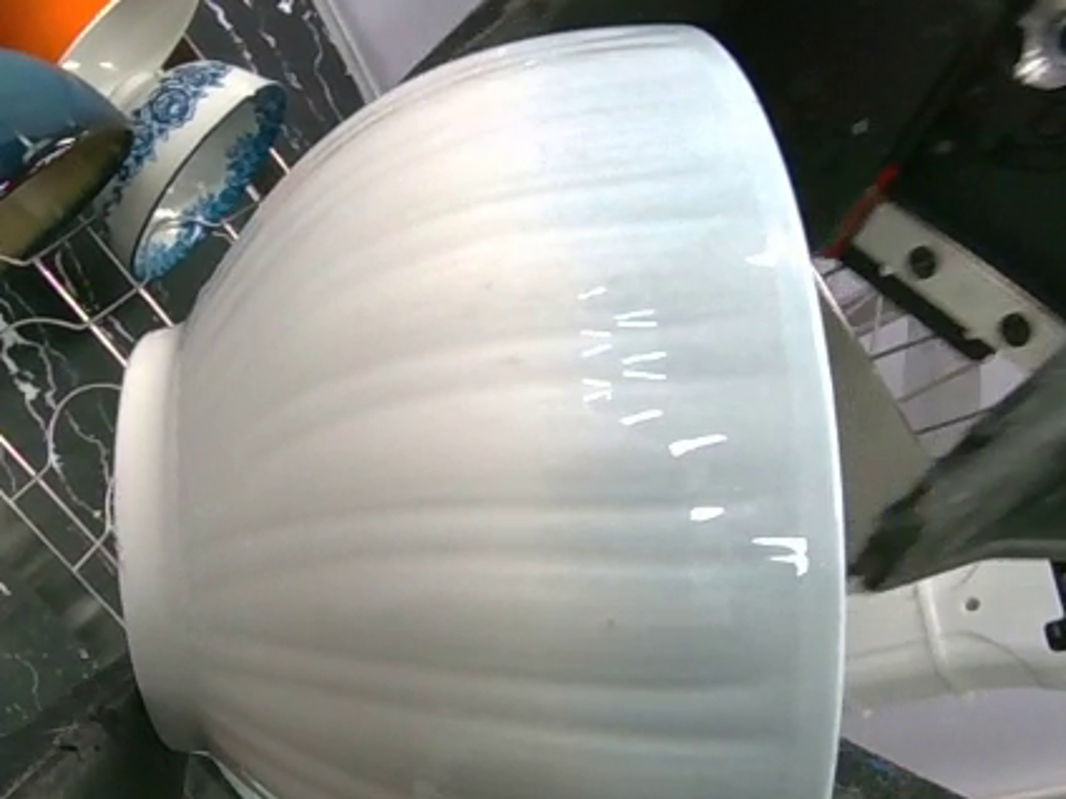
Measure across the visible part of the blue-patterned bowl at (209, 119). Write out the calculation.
True size ≈ 11.0 cm
Opposite edges: (136, 274), (232, 67)
Apparent size = √((232 - 136)² + (274 - 67)²) = 228 px
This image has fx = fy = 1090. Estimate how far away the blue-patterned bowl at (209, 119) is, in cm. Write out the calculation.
Distance = focal length · true size / apparent size = 1090 · 11.0 / 228 = 52.6 cm
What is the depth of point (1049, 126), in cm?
17.6
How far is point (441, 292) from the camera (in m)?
0.094
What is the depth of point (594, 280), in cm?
9.0
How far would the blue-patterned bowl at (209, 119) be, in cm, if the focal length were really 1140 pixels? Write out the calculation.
Distance = focal length · true size / apparent size = 1140 · 11.0 / 228 = 55.0 cm
